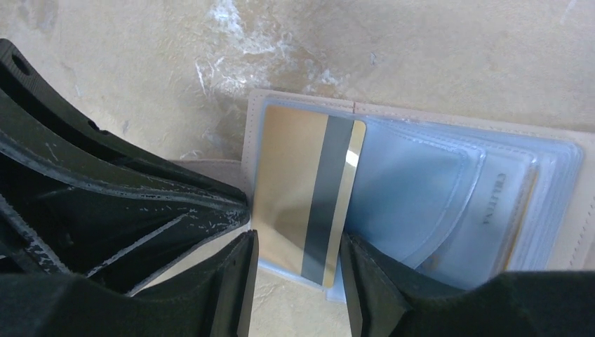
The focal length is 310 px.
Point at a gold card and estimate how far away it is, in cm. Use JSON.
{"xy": [311, 140], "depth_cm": 15.5}
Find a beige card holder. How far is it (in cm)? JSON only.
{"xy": [573, 253], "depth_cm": 12.4}
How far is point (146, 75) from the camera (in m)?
0.20
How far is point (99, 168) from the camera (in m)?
0.11
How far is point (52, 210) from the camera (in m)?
0.11
